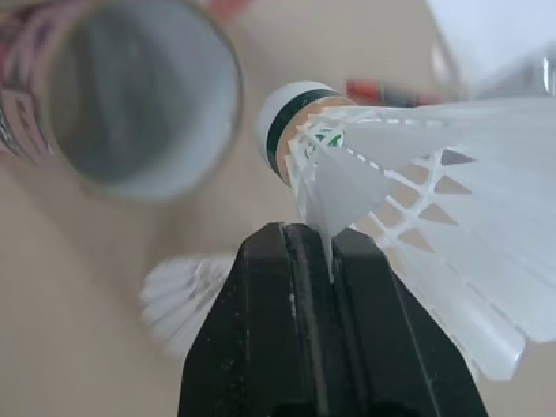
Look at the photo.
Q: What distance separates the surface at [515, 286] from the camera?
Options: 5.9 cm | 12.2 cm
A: 12.2 cm
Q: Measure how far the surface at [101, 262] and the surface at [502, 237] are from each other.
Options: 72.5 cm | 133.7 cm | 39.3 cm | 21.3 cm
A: 21.3 cm
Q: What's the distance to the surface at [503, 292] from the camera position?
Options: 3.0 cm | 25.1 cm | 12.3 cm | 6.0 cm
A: 12.3 cm
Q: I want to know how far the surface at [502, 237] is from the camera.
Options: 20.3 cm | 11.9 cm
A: 11.9 cm
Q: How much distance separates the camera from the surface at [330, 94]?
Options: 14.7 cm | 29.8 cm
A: 14.7 cm
